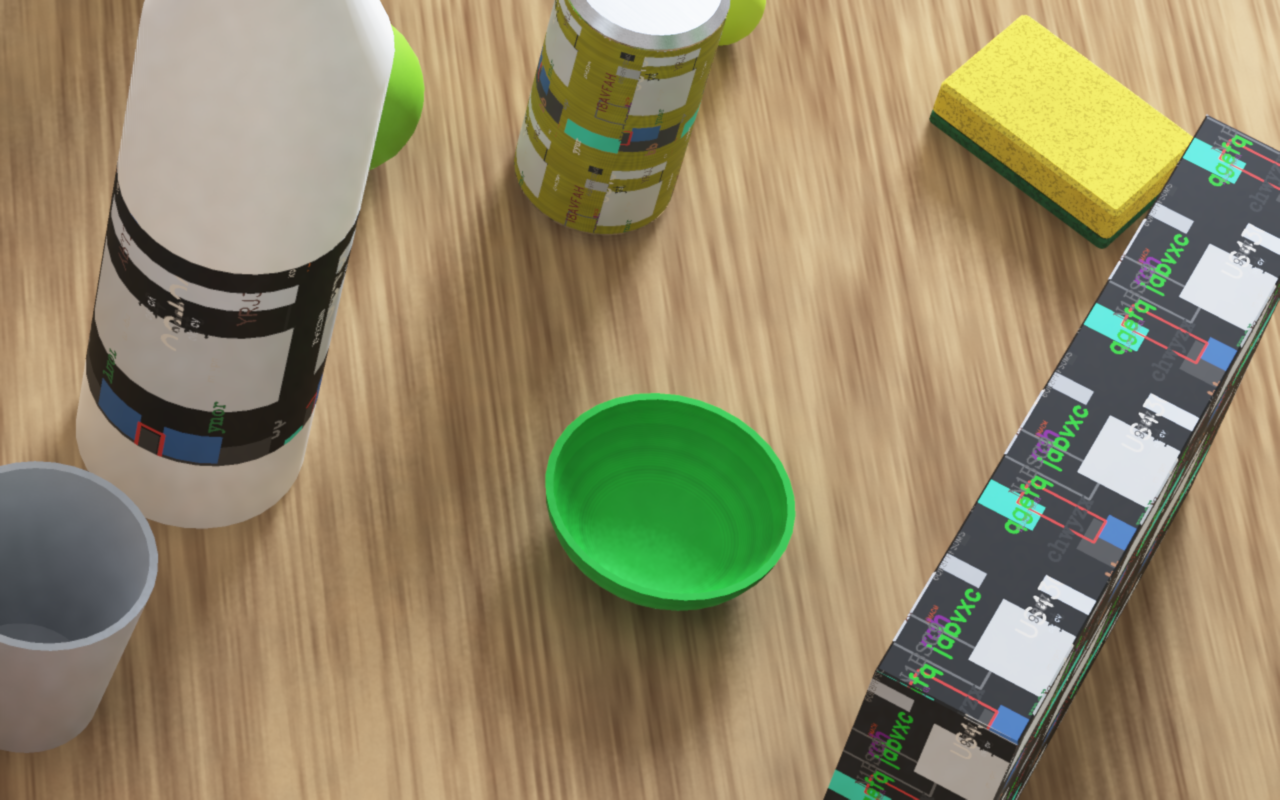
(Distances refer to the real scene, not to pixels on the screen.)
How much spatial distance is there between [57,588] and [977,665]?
360 mm

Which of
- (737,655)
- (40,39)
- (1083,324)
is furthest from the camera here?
(40,39)

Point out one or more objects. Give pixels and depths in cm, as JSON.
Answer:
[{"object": "bowl", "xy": [668, 501], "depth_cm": 188.1}]

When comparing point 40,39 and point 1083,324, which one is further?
point 40,39

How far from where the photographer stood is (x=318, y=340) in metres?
1.78

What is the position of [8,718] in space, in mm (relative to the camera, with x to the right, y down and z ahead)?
(-225, 113, 1739)

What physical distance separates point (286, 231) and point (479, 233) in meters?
0.26

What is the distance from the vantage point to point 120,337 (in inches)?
69.72

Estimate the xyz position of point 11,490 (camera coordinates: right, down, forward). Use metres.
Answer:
(-0.224, 0.032, 1.740)

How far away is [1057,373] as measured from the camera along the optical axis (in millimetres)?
1705

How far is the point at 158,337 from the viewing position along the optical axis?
69.02 inches

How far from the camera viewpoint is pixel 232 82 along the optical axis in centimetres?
164.8

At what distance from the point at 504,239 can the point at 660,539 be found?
15.5 centimetres

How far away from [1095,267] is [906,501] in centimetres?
15.5

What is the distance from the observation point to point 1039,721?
5.496ft

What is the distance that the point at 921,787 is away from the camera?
164.7 centimetres

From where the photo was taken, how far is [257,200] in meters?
1.68

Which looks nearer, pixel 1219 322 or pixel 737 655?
pixel 1219 322
